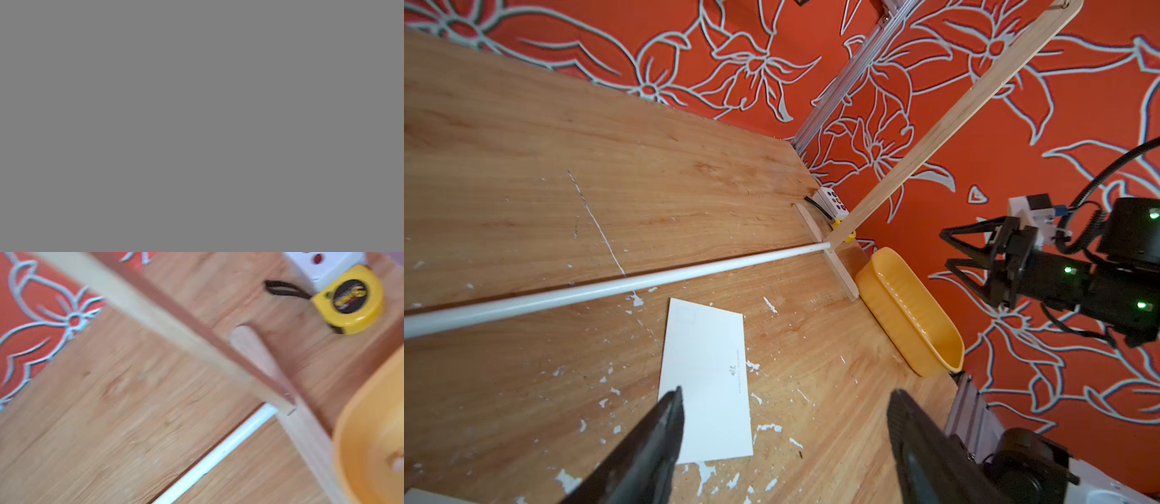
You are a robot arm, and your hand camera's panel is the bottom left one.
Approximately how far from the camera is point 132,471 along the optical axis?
1.317 ft

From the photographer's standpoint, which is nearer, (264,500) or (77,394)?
(264,500)

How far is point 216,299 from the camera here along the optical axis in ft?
1.381

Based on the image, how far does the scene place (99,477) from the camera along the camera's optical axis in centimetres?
43.2

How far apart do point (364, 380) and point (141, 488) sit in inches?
10.79

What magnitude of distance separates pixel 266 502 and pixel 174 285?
32.5 centimetres

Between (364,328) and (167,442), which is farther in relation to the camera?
(167,442)

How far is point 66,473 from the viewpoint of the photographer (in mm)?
474

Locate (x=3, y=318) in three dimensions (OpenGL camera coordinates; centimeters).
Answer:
(-30.7, 8.6, -57.5)

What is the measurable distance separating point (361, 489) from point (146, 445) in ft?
0.872

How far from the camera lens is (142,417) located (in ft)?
1.392

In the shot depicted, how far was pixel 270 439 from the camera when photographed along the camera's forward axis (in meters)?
0.304

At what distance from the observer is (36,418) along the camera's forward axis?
1.865 ft

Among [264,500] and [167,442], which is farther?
[167,442]

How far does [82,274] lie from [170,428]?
268mm

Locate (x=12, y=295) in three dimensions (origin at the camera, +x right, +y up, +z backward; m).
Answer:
(-0.283, 0.116, -0.556)

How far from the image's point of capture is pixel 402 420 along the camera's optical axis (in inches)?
9.09

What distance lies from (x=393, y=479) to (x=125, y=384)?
0.360 metres

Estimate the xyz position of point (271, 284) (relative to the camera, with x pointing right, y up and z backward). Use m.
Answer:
(0.084, 0.102, -0.363)

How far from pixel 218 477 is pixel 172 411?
107mm

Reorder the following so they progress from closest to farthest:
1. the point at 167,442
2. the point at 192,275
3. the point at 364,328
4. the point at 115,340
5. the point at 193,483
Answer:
the point at 364,328, the point at 193,483, the point at 167,442, the point at 192,275, the point at 115,340

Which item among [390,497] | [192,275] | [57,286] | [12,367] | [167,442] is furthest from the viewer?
[12,367]

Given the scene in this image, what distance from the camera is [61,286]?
1.864ft
